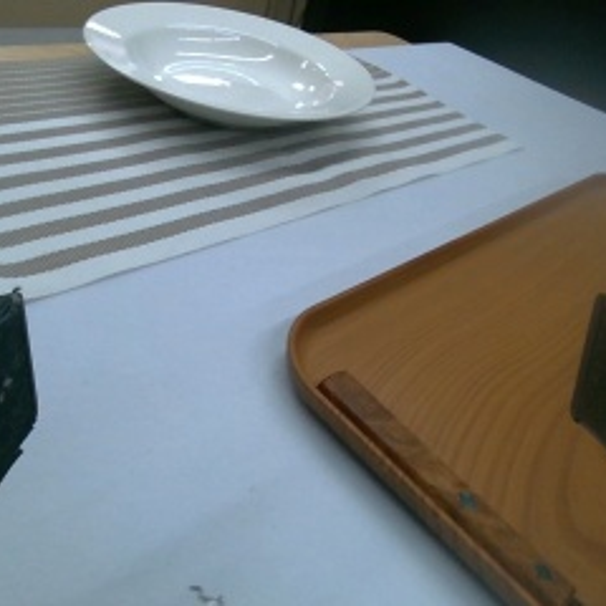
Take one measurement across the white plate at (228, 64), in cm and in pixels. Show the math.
Actual size: about 19.6 cm
Opposite edges: (87, 39), (369, 95)
Apparent size = sqrt((369 - 87)^2 + (95 - 39)^2) = 288 px
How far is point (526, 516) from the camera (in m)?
0.19
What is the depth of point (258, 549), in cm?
16.2
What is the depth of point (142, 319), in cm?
22.5
